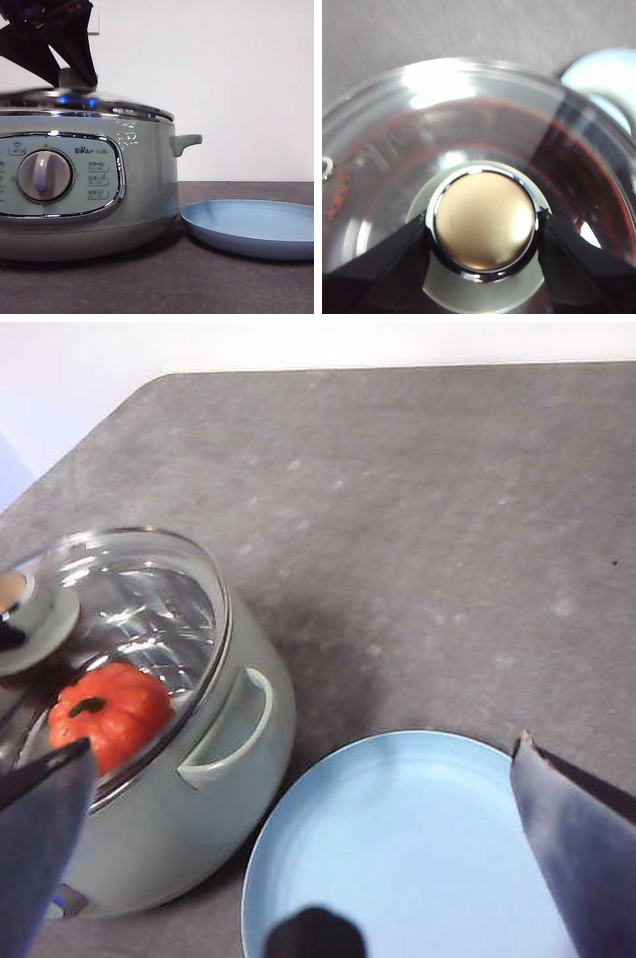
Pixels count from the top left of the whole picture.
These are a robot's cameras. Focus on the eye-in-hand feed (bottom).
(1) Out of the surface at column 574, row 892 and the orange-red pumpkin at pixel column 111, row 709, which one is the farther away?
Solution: That's the orange-red pumpkin at pixel column 111, row 709.
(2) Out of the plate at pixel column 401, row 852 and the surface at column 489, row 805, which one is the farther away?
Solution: That's the surface at column 489, row 805.
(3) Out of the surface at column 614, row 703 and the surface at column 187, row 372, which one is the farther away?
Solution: That's the surface at column 187, row 372.
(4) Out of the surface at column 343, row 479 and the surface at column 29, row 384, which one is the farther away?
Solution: That's the surface at column 29, row 384.
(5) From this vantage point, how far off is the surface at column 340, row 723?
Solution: Maybe 0.450m.
